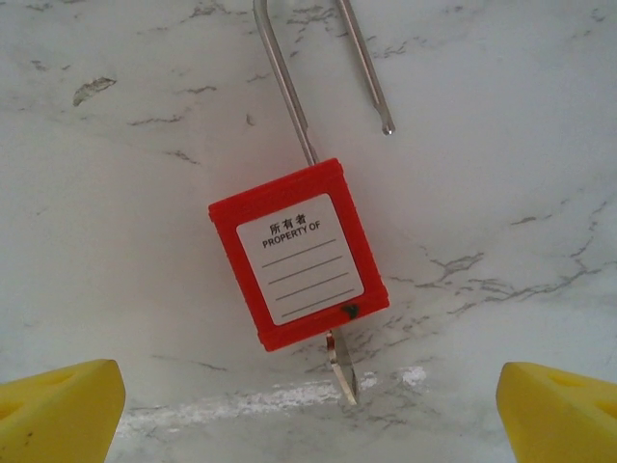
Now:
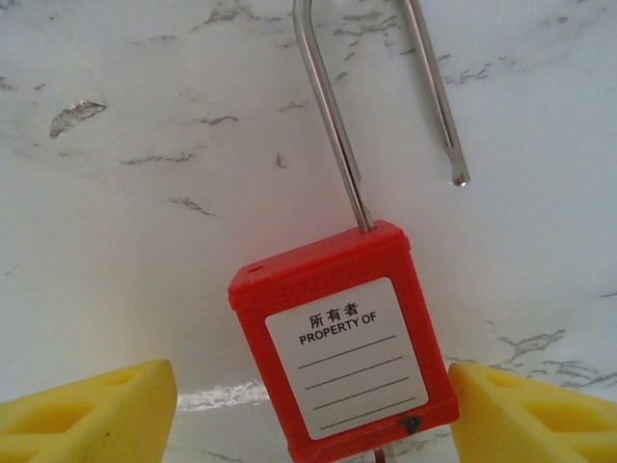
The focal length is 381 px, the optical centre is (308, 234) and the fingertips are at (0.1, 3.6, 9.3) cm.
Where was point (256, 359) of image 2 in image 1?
[230, 260]
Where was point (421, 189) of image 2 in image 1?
[359, 138]
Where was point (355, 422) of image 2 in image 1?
[308, 310]
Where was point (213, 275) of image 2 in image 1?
[199, 211]
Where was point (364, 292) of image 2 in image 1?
[310, 205]
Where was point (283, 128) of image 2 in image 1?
[251, 95]
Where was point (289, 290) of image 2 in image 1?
[253, 205]
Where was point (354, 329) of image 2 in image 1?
[303, 234]
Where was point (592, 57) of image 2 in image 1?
[484, 35]
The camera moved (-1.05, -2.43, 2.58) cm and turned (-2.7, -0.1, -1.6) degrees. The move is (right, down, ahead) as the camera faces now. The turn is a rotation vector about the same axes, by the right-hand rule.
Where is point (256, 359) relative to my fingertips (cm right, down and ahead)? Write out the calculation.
Same point in image 1: (230, 260)
Lens distortion: small
Without the rotation = (230, 260) rotated by (2.7, 0.1, 1.6) degrees = (230, 240)
Shift in y = 240 - 359 = -119 px
Pixels from centre = 240 - 234 = 6 px
Depth = (focal length * move down - pixels from centre * move ahead) / shift = (381 * (-2.43) - 6 * 2.58) / (-119) = (-925.83 - 15.48) / (-119) = -941.31 / (-119) = 7.9 cm
Right of the camera = (x - centre x) * depth / focal length = (256 - 308) * 7.9 / 381 = -1.1 cm
Down from the camera = (y - centre y) * depth / focal length = (359 - 234) * 7.9 / 381 = 2.6 cm
Offset = (right, down, depth) - fingertips = (-1.1, 2.6, 7.9) - (0.1, 3.6, 9.3) = (-1.2, -1.0, -1.4) cm
Is that point where the fingertips would close? maybe
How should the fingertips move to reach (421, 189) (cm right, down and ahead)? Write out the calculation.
Same point in image 1: (359, 138)
Lens distortion: small
Without the rotation = (359, 138) rotated by (2.7, 0.1, 1.6) degrees = (363, 120)
Shift in y = 120 - 189 = -69 px
Pixels from centre = 120 - 234 = -114 px
Depth = (focal length * move down - pixels from centre * move ahead) / shift = (381 * (-2.43) - (-114) * 2.58) / (-69) = (-925.83 - (-294.12)) / (-69) = -631.71 / (-69) = 9.2 cm
Right of the camera = (x - centre x) * depth / focal length = (421 - 308) * 9.2 / 381 = 2.7 cm
Down from the camera = (y - centre y) * depth / focal length = (189 - 234) * 9.2 / 381 = -1.1 cm
Offset = (right, down, depth) - fingertips = (2.7, -1.1, 9.2) - (0.1, 3.6, 9.3) = (2.6, -4.7, -0.1) cm
Is that point where the fingertips would close? no
